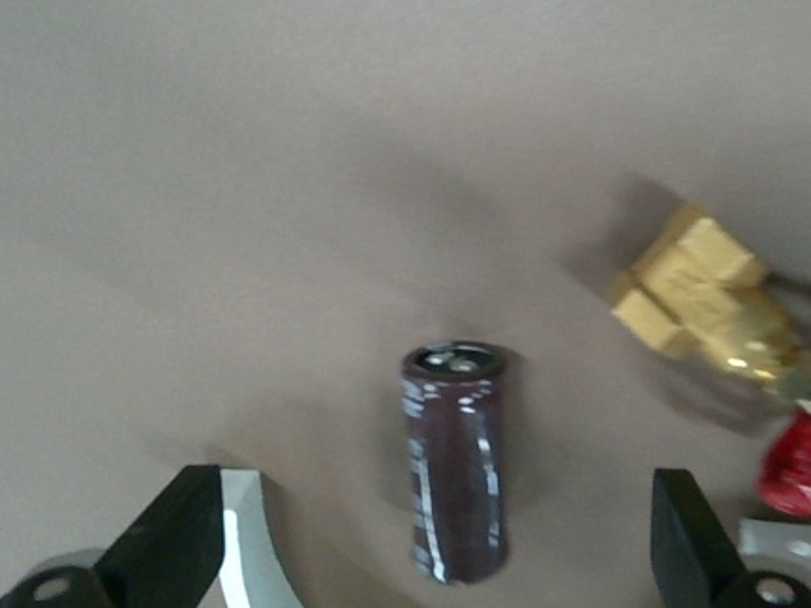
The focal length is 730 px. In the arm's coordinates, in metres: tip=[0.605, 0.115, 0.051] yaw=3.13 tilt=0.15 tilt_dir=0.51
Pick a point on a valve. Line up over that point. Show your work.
Valve: at (759, 338)
Going straight down, the gripper lands at: (459, 445)
Offset right in the picture ≈ 0.076 m
Offset up in the picture ≈ 0.032 m
Picture right, in the arm's axes = (cos(yaw), sin(yaw)) = (cos(3.13), sin(3.13)) = (-1.000, 0.012)
Picture up, in the arm's axes = (-sin(yaw), cos(yaw)) = (-0.012, -1.000)
Move = offset right · picture right + offset up · picture up = 0.076 · (-1.000, 0.012) + 0.032 · (-0.012, -1.000) = (-0.076, -0.031) m
Goal = tip + move = (0.605, 0.115) + (-0.076, -0.031) = (0.529, 0.084) m
Distance to move = √((-0.076)² + (-0.031)²) = 0.082 m
Lined up before moving (within 0.02 m)? 0.082 ≥ 0.02, so no
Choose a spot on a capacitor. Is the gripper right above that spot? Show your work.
Capacitor: at (457, 462)
Going straight down, the gripper lands at: (459, 445)
Offset right in the picture ≈ -0.001 m
Offset up in the picture ≈ -0.005 m
Picture right, in the arm's axes = (cos(yaw), sin(yaw)) = (cos(3.13), sin(3.13)) = (-1.000, 0.012)
Picture up, in the arm's axes = (-sin(yaw), cos(yaw)) = (-0.012, -1.000)
Move = offset right · picture right + offset up · picture up = -0.001 · (-1.000, 0.012) + (-0.005) · (-0.012, -1.000) = (0.001, 0.005) m
Goal = tip + move = (0.605, 0.115) + (0.001, 0.005) = (0.606, 0.120) m
Distance to move = √(0.001² + 0.005²) = 0.005 m
Lined up (within 0.02 m)? 0.005 < 0.02, so yes
